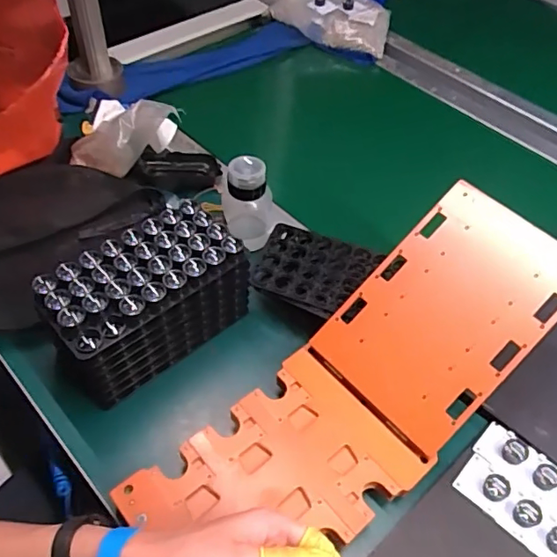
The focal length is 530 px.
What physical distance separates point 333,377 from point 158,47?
29.87 inches

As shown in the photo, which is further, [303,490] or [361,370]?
[361,370]

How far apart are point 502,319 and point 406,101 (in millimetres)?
611

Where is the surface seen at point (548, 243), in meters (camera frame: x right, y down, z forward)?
(0.258, -0.033, 0.505)

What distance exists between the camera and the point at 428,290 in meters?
0.525

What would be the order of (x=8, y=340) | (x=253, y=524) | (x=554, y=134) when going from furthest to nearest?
(x=554, y=134) > (x=8, y=340) > (x=253, y=524)

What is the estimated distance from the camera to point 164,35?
3.301 ft

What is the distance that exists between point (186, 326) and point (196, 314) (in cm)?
1.6

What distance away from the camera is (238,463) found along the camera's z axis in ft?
1.575

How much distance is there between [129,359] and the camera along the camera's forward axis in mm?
513

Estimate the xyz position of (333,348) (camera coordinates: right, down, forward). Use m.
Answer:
(0.056, 0.071, 0.535)

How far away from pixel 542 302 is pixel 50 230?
0.545 metres

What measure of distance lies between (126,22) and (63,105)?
0.699m

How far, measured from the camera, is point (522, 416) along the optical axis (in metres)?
0.533

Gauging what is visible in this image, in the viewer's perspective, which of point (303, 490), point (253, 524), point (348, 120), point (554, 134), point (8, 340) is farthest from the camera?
point (348, 120)

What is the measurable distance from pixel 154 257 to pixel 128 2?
1142mm

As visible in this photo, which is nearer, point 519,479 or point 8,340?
point 519,479

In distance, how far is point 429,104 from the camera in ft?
3.157

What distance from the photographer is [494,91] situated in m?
0.949

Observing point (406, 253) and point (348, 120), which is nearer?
point (406, 253)

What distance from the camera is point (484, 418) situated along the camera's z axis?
0.546 meters

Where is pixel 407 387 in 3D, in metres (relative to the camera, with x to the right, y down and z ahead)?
(0.123, 0.104, 0.500)

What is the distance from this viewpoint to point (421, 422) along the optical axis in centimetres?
48.8
